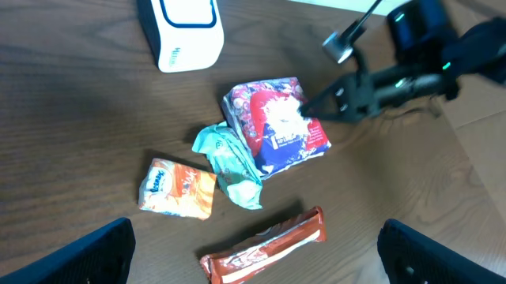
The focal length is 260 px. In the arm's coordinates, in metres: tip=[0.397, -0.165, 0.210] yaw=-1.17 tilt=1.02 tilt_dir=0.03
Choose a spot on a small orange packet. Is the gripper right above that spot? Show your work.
Small orange packet: pixel (176, 189)
Going straight down, the gripper lands at: (147, 253)
Error right in the image ≈ 0.013 m
Error up in the image ≈ 0.062 m
Image right, in the arm's axes = (cos(yaw), sin(yaw)) = (cos(-1.17), sin(-1.17)) = (0.390, -0.921)
Image up, in the arm's axes = (-sin(yaw), cos(yaw)) = (0.921, 0.390)
Move = error right × image right + error up × image up = 0.013 × (0.390, -0.921) + 0.062 × (0.921, 0.390) = (0.062, 0.012) m
Goal = tip + move = (0.397, -0.165) + (0.062, 0.012) = (0.459, -0.153) m
Length of the move = √(0.062² + 0.012²) = 0.063 m
Lined up (within 0.02 m)? 0.063 ≥ 0.02, so no
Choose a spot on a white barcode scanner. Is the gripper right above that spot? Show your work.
White barcode scanner: pixel (179, 22)
Going straight down, the gripper lands at: (147, 253)
Error right in the image ≈ -0.021 m, ignoring height (the point only appears right of the landing spot because of the viewpoint)
Error up in the image ≈ 0.252 m
Image right, in the arm's axes = (cos(yaw), sin(yaw)) = (cos(-1.17), sin(-1.17)) = (0.390, -0.921)
Image up, in the arm's axes = (-sin(yaw), cos(yaw)) = (0.921, 0.390)
Move = error right × image right + error up × image up = -0.021 × (0.390, -0.921) + 0.252 × (0.921, 0.390) = (0.224, 0.118) m
Goal = tip + move = (0.397, -0.165) + (0.224, 0.118) = (0.621, -0.047) m
Length of the move = √(0.224² + 0.118²) = 0.253 m
Lined up (within 0.02 m)? 0.253 ≥ 0.02, so no
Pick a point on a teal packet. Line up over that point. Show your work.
Teal packet: pixel (218, 144)
Going straight down, the gripper lands at: (147, 253)
Error right in the image ≈ 0.050 m
Error up in the image ≈ 0.117 m
Image right, in the arm's axes = (cos(yaw), sin(yaw)) = (cos(-1.17), sin(-1.17)) = (0.390, -0.921)
Image up, in the arm's axes = (-sin(yaw), cos(yaw)) = (0.921, 0.390)
Move = error right × image right + error up × image up = 0.050 × (0.390, -0.921) + 0.117 × (0.921, 0.390) = (0.127, 0.000) m
Goal = tip + move = (0.397, -0.165) + (0.127, 0.000) = (0.524, -0.165) m
Length of the move = √(0.127² + 0.000²) = 0.127 m
Lined up before the move (within 0.02 m)? 0.127 ≥ 0.02, so no
